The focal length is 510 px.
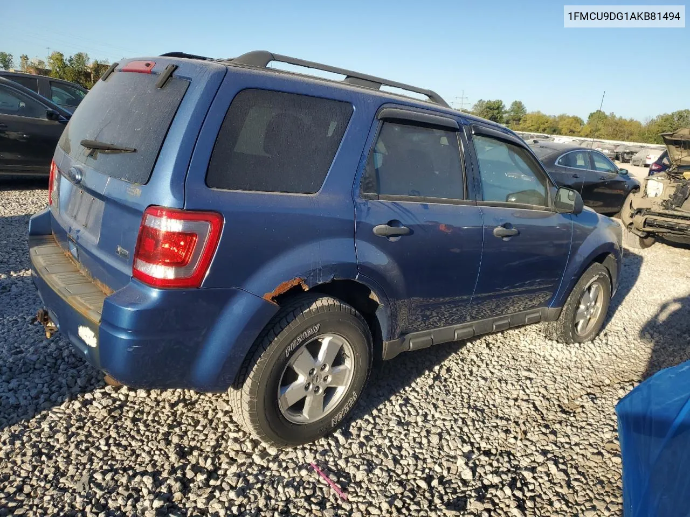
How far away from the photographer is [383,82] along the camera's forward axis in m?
3.20

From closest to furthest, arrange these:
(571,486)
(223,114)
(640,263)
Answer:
(223,114)
(571,486)
(640,263)

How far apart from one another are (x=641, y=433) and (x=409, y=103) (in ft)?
6.83

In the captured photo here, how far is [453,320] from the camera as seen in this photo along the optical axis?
11.1ft

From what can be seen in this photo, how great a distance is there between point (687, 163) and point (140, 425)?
9.66m

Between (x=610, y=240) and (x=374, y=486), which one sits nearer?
(x=374, y=486)

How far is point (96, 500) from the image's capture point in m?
2.23

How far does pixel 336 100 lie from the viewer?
263cm

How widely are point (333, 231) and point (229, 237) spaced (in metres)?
0.56

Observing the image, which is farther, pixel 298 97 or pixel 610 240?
pixel 610 240

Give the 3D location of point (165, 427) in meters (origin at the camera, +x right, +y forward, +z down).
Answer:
(-0.99, 2.77, 0.93)

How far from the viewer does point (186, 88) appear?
2268mm

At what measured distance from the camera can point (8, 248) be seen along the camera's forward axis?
203 inches

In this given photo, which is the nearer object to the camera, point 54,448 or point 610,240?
point 54,448

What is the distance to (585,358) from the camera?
14.1ft

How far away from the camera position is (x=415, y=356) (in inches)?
156

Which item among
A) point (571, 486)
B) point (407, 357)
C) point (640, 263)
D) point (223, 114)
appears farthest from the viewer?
point (640, 263)

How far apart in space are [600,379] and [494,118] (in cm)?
4791

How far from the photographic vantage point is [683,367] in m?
2.16

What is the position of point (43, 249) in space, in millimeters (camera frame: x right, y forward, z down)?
(-1763, 2957, -52)

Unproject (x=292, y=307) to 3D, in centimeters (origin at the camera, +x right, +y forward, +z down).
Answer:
(-25, 247, 24)

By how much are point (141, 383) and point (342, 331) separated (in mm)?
1001

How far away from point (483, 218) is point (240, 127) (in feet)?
5.60
